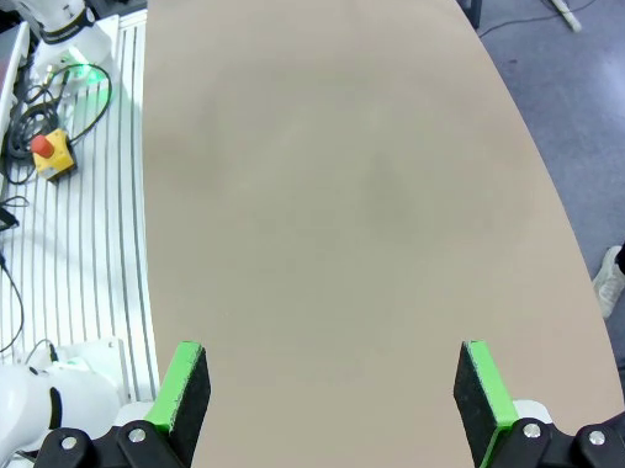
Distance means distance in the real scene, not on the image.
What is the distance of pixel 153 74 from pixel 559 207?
704 mm

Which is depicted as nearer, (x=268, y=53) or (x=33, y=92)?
(x=268, y=53)

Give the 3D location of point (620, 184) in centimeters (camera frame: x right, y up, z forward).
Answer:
(127.9, 21.2, 154.5)

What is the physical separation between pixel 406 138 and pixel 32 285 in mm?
732

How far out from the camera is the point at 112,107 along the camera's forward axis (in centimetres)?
89.1

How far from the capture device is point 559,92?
173.2 centimetres

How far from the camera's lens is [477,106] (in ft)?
2.163

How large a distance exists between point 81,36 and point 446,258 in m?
0.884

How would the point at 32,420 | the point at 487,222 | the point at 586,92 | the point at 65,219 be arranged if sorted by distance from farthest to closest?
the point at 586,92 → the point at 65,219 → the point at 487,222 → the point at 32,420

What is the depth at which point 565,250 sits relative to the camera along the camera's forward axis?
22.22 inches

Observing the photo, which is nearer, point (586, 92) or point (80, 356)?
point (80, 356)

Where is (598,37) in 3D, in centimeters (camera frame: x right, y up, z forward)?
(150.4, 104.4, 185.8)

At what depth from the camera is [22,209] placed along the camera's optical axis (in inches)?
32.13

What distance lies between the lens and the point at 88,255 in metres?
0.764

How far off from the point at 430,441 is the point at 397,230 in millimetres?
276

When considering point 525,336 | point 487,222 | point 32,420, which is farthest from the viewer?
point 487,222

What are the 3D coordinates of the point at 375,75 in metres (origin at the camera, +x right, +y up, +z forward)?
(0.101, 0.257, 0.691)

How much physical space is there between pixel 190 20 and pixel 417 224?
0.580m

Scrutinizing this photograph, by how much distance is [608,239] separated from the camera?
1466 mm

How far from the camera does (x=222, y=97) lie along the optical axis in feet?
2.284

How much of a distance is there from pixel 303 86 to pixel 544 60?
167.5cm

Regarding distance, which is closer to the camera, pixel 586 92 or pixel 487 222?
pixel 487 222

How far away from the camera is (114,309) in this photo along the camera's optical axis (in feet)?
2.359
